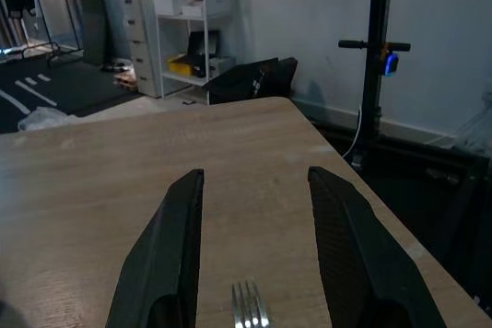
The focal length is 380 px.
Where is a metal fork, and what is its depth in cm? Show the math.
Location: (253, 327)
Edges: (234, 323), (268, 317)
Apparent size = sqrt((268 - 234)**2 + (323 - 317)**2) = 35 px
True size ~ 2.4 cm
Depth = focal length * true size / apparent size = 380 * 2.4 / 35 = 26.1 cm
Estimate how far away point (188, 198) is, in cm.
8.7
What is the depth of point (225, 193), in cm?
41.5
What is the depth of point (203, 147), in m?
0.519
